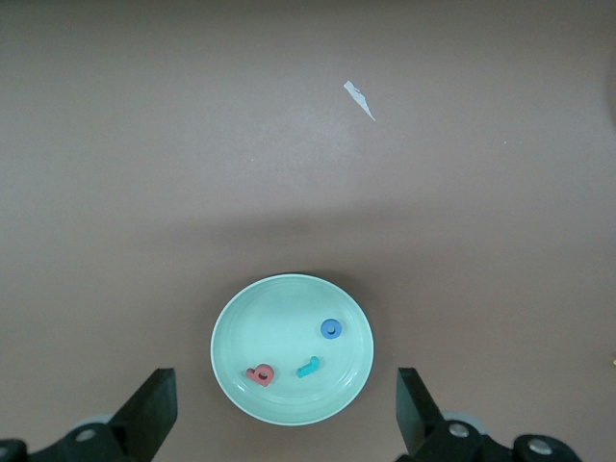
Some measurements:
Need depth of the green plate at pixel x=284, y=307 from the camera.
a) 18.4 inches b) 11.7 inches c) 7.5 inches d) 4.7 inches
a
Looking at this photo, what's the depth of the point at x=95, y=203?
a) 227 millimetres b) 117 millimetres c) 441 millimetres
c
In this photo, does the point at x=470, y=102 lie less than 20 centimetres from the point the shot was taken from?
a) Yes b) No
b
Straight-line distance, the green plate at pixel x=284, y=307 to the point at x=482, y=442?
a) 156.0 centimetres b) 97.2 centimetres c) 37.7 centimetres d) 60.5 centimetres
c
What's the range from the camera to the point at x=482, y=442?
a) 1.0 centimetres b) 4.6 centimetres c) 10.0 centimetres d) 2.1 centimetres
c
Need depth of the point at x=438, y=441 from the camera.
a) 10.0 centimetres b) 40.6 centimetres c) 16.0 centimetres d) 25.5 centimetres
a
